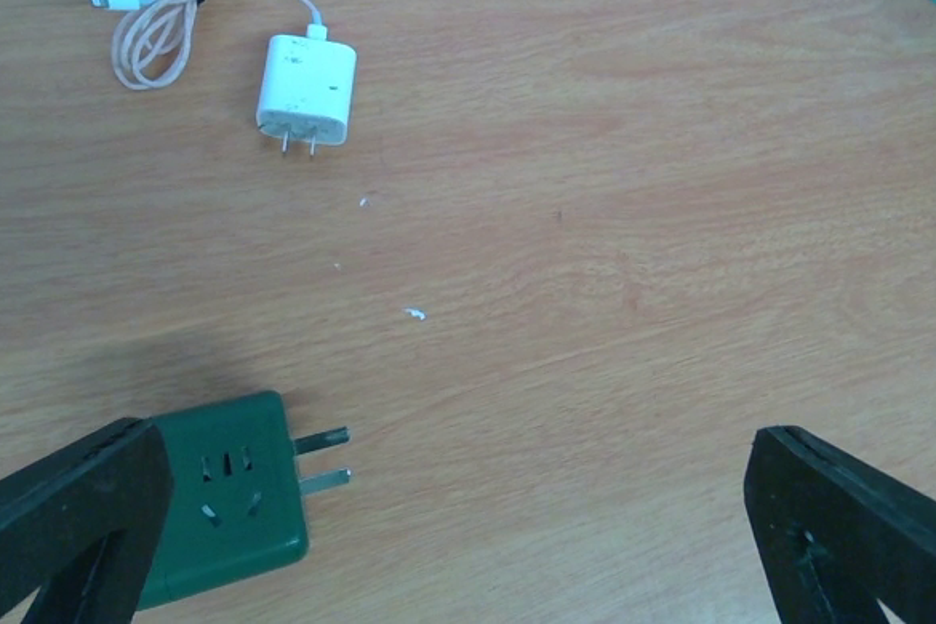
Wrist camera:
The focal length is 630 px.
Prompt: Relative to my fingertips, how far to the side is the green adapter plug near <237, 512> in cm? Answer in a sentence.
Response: Laterally, the green adapter plug near <237, 512> lies away from the gripper tips by 7.1 centimeters left.

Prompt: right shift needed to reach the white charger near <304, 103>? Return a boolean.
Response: False

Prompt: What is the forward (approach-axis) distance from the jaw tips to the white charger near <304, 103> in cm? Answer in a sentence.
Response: Only counting the approach direction, the white charger near <304, 103> is forward of the fingertip plane by 21.3 centimeters.

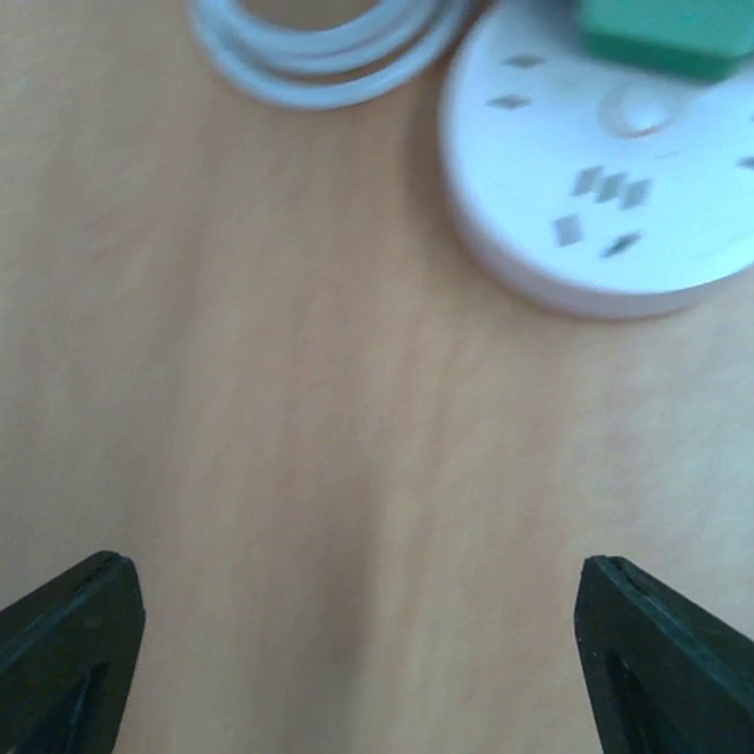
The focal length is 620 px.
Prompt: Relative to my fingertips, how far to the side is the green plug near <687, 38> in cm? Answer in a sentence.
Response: Laterally, the green plug near <687, 38> lies away from the gripper tips by 7.5 centimeters right.

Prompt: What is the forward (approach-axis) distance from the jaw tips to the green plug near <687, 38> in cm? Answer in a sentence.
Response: Only counting the approach direction, the green plug near <687, 38> is forward of the fingertip plane by 9.1 centimeters.

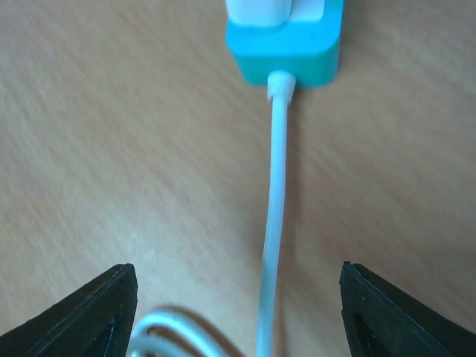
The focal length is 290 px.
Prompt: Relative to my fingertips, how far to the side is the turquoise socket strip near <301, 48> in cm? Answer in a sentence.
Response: Laterally, the turquoise socket strip near <301, 48> lies away from the gripper tips by 2.6 centimeters right.

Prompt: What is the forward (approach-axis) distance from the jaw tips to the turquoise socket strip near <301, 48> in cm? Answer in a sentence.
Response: Only counting the approach direction, the turquoise socket strip near <301, 48> is forward of the fingertip plane by 5.9 centimeters.

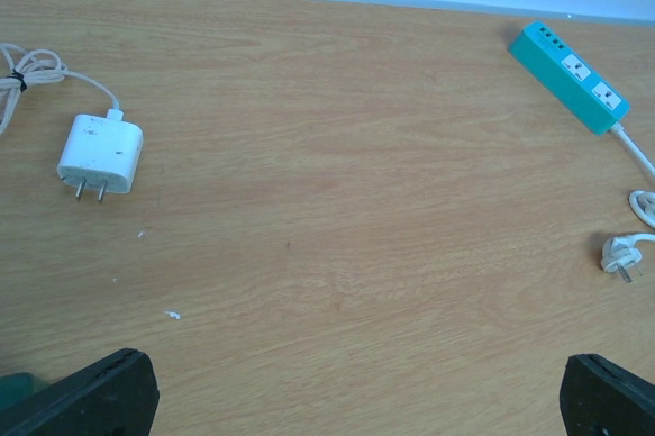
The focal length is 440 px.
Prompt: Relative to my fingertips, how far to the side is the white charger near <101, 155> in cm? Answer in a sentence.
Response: Laterally, the white charger near <101, 155> lies away from the gripper tips by 16.9 centimeters left.

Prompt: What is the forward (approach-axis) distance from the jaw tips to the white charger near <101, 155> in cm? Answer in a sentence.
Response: Only counting the approach direction, the white charger near <101, 155> is forward of the fingertip plane by 19.9 centimeters.

